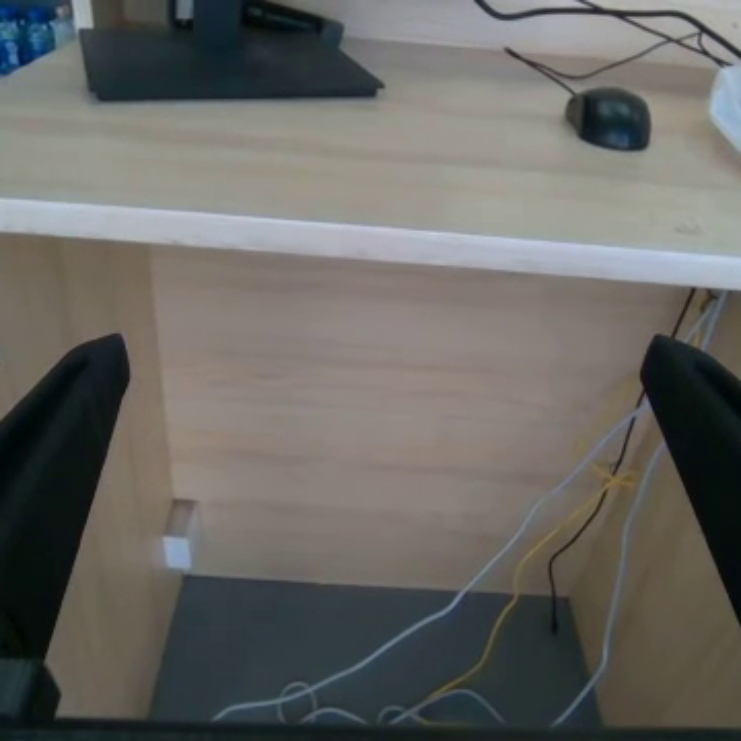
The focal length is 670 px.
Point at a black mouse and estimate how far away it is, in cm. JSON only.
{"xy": [610, 116], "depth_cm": 46.8}
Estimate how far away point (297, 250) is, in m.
0.357
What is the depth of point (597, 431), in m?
1.003
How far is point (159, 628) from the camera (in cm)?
107.4
